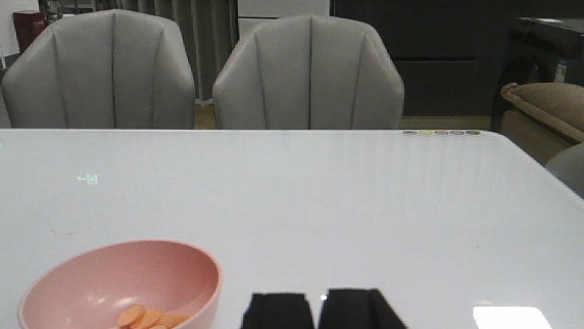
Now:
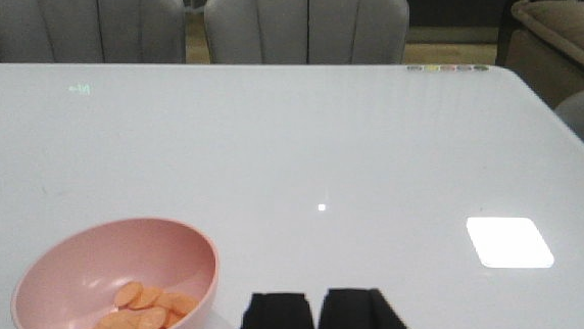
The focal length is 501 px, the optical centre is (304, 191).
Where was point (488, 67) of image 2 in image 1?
[480, 132]
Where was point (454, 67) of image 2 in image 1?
[448, 132]
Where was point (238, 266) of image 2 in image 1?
[239, 294]
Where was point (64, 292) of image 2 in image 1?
[69, 308]
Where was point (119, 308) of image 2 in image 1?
[121, 328]
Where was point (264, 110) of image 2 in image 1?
[268, 166]
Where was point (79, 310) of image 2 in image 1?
[81, 327]
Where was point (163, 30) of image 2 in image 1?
[174, 105]
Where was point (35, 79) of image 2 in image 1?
[51, 140]
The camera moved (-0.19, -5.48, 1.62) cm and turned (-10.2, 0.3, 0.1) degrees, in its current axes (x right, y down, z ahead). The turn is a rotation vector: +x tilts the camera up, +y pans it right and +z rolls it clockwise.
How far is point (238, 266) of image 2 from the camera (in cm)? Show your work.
In image 1: (239, 294)
Lens distortion: small
With the camera's turn undone = (239, 294) rotated by (10.2, -0.3, -0.1) degrees = (238, 204)
Disparity in y = 204 − 266 = -62 px
Pixels from centre = 204 − 191 = 13 px
Depth = (focal length × move down − pixels from centre × move ahead) / disparity = (501 × (-5.48) − 13 × 1.62) / (-62) = (-2745.48 − 21.06) / (-62) = -2766.54 / (-62) = 44.6 cm
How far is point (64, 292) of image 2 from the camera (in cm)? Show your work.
In image 1: (69, 308)
Lens distortion: small
With the camera's turn undone = (69, 308) rotated by (10.2, -0.3, -0.1) degrees = (72, 217)
Disparity in y = 217 − 292 = -75 px
Pixels from centre = 217 − 191 = 26 px
Depth = (focal length × move down − pixels from centre × move ahead) / disparity = (501 × (-5.48) − 26 × 1.62) / (-75) = (-2745.48 − 42.12) / (-75) = -2787.6 / (-75) = 37.2 cm
